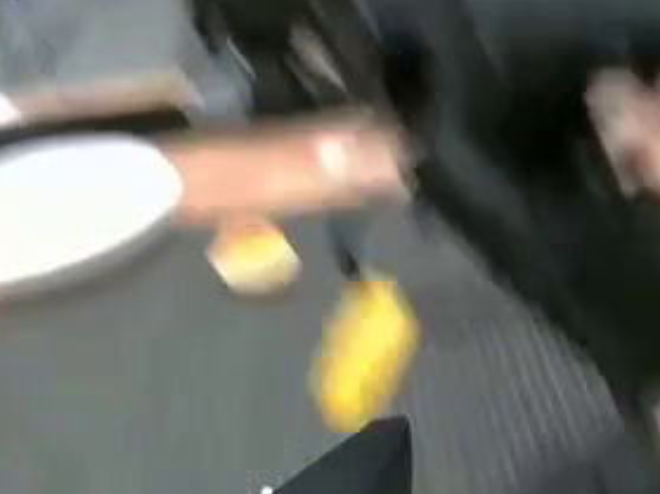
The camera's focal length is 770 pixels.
which is deeper the point at (301,343) or the point at (150,197)
=> The point at (150,197) is further.
How far is the point at (443,469) from where the picture was taken?
=> About 0.351 metres from the camera.
How far would I have to move to get from the point at (301,343) to the point at (443,469) in a straight line?
=> They're about 0.131 metres apart.
